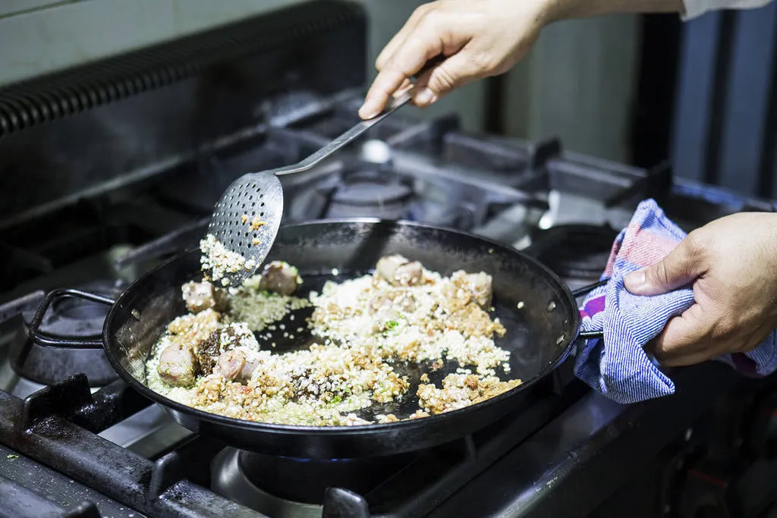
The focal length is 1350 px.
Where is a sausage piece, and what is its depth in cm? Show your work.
Location: (399, 270)
Edges: (375, 265), (423, 276)
Size in the image = √((423 - 375)² + (276 - 265)²) = 49 px
Physical size ≈ 4.1 cm
Depth = focal length · physical size / size in the image = 1350 · 4.1 / 49 = 113.0 cm
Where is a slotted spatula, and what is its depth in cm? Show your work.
Location: (264, 201)
Edges: (203, 268), (441, 59)
Size in the image = √((441 - 203)² + (268 - 59)²) = 317 px
Physical size ≈ 24.8 cm
Depth = focal length · physical size / size in the image = 1350 · 24.8 / 317 = 105.6 cm
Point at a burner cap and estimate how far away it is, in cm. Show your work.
Location: (574, 249)
Edges: (528, 250), (611, 249)
Size in the image = √((611 - 528)² + (250 - 249)²) = 83 px
Physical size ≈ 7.3 cm
Depth = focal length · physical size / size in the image = 1350 · 7.3 / 83 = 118.7 cm
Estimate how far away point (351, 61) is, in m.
1.546
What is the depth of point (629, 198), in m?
1.326
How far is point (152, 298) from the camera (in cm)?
106.6
